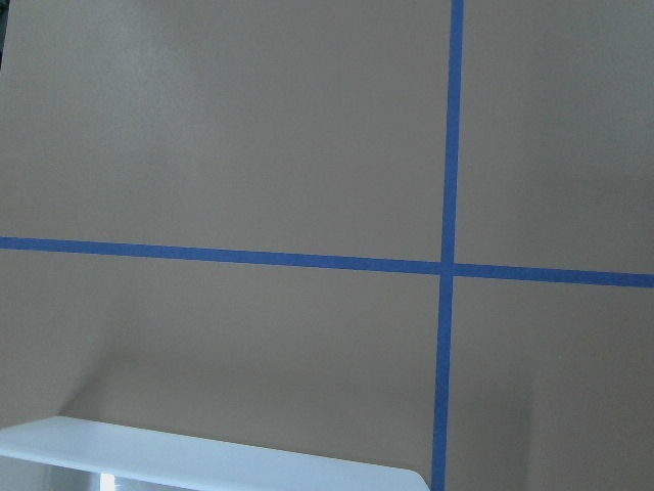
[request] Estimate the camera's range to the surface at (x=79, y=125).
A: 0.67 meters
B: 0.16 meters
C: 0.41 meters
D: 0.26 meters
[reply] C
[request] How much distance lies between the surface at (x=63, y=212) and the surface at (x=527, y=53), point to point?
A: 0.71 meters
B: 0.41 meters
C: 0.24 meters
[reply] B
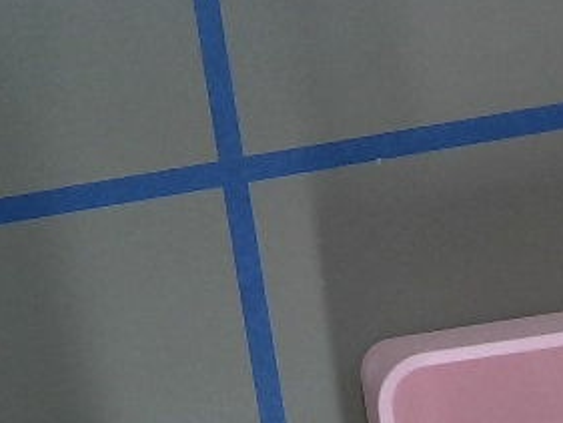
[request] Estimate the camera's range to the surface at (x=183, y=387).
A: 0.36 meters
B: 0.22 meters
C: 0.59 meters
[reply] A
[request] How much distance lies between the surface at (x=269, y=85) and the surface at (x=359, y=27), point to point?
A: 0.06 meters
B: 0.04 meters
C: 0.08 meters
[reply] B
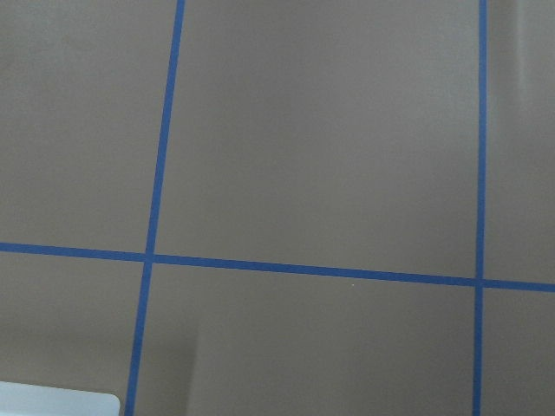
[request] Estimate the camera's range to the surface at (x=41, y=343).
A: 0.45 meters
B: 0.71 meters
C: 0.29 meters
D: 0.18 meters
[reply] A
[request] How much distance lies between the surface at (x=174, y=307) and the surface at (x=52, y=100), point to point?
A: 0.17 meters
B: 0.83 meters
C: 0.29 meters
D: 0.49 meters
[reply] C
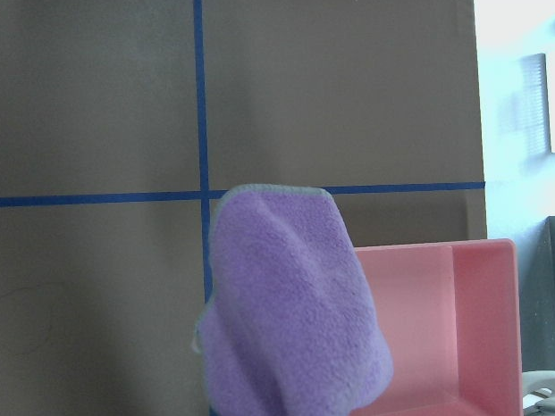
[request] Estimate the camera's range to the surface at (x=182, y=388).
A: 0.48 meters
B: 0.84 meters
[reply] A
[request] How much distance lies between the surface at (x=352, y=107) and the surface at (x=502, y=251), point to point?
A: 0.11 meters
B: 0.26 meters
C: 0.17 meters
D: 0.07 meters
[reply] B
